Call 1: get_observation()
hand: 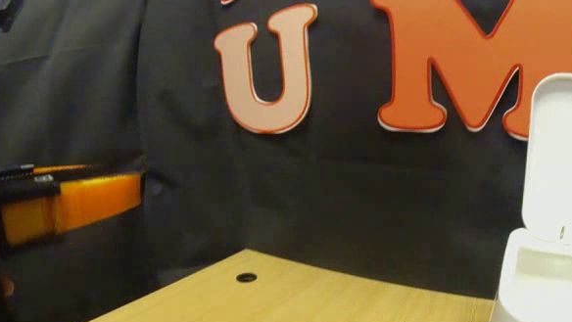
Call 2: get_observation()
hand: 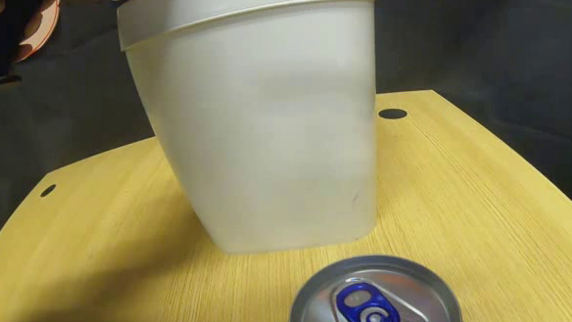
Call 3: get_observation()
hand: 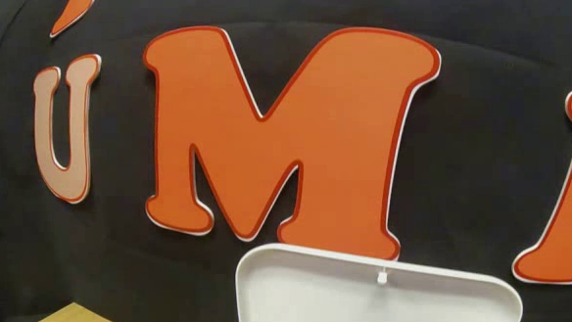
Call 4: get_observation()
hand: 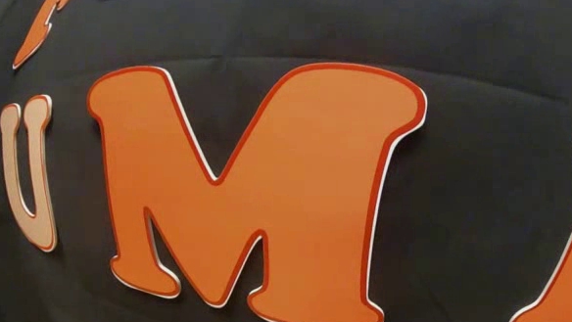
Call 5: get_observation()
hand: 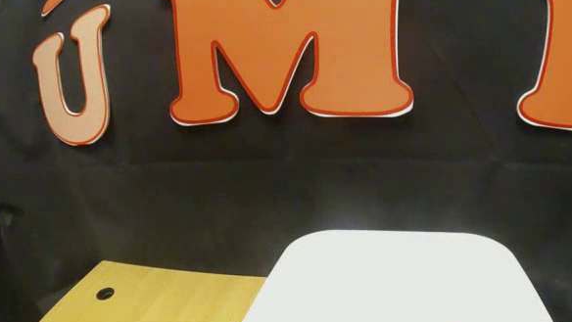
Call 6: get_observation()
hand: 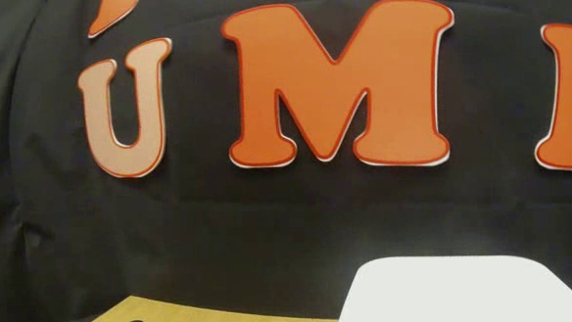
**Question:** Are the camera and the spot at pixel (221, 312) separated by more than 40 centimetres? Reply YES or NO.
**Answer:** YES.

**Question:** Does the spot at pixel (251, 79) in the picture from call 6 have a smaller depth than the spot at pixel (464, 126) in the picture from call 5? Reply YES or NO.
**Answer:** NO.

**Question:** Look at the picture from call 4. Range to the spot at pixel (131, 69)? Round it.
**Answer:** Approx. 28 centimetres.

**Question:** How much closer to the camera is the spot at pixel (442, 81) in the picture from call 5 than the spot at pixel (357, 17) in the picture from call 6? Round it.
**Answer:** 6 centimetres.

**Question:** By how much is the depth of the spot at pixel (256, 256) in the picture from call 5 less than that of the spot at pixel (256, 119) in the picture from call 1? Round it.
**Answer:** 12 centimetres.

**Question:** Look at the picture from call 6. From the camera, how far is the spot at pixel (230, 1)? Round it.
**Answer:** Approx. 45 centimetres.

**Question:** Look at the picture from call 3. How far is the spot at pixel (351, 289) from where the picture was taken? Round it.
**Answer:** Approx. 16 centimetres.

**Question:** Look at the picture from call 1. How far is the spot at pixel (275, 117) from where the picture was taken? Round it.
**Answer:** Approx. 64 centimetres.

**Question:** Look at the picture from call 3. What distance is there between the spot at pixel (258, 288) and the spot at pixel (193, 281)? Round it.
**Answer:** Approx. 28 centimetres.

